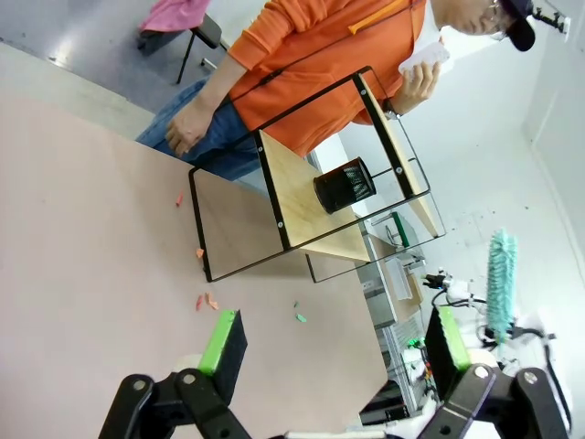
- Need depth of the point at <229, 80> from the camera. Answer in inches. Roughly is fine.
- 24 in.
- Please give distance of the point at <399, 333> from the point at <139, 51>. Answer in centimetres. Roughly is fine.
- 263 cm.
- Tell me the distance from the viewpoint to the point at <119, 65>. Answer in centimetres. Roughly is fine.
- 172 cm.
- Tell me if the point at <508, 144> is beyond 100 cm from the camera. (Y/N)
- Y.
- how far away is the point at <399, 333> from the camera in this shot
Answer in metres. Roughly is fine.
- 2.04 m.
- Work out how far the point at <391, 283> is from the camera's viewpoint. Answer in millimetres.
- 2102 mm.
